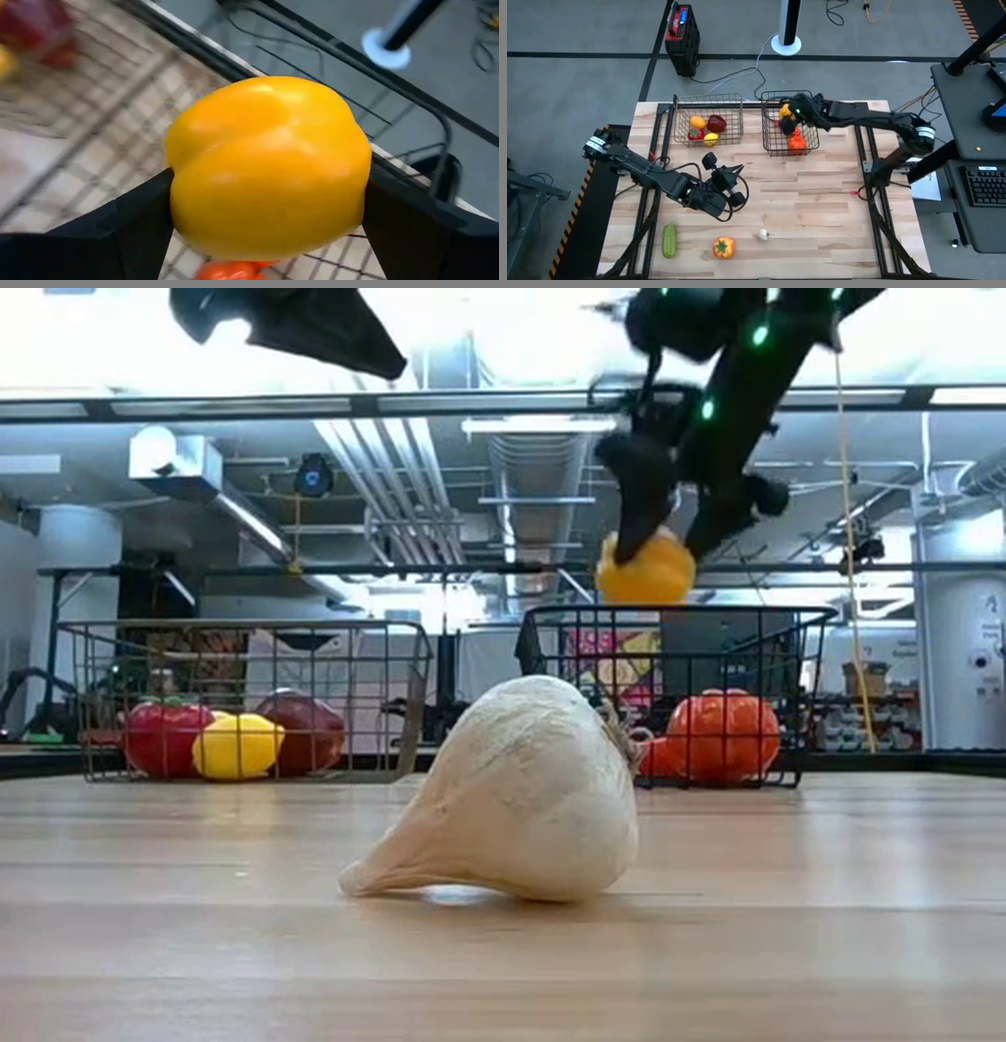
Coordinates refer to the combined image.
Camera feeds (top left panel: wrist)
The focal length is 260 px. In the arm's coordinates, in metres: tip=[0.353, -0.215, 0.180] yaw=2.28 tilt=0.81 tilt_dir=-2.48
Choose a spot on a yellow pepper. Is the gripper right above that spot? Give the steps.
Yellow pepper: at (269, 167)
Going straight down, the gripper lands at: (273, 181)
Error right in the image ~ -0.006 m
Error up in the image ~ -0.004 m
Image right, in the arm's axes = (cos(yaw), sin(yaw)) = (cos(2.28), sin(2.28)) = (-0.651, 0.759)
Image up, in the arm's axes = (-sin(yaw), cos(yaw)) = (-0.759, -0.651)
Move = error right * image right + error up * image up = -0.006 * (-0.651, 0.759) + (-0.004) * (-0.759, -0.651) = (0.007, -0.002) m
Target = tip + move = (0.353, -0.215) + (0.007, -0.002) = (0.360, -0.217) m
Length of the move = sqrt(0.007**2 + (-0.002)**2) = 0.007 m
Lined up (within 0.02 m)? 0.007 < 0.02, so yes
